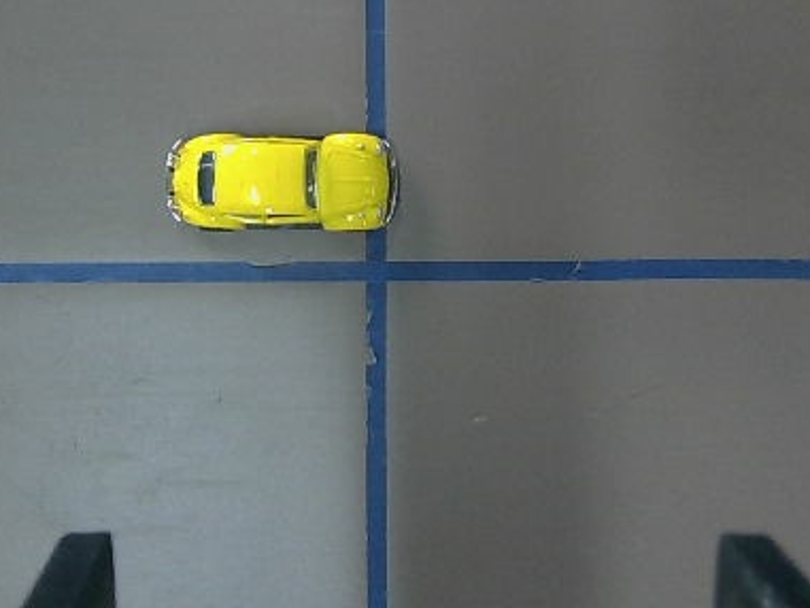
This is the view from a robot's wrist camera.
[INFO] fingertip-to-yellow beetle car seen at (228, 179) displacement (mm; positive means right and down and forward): -61, -36, +308
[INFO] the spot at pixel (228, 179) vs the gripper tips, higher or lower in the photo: higher
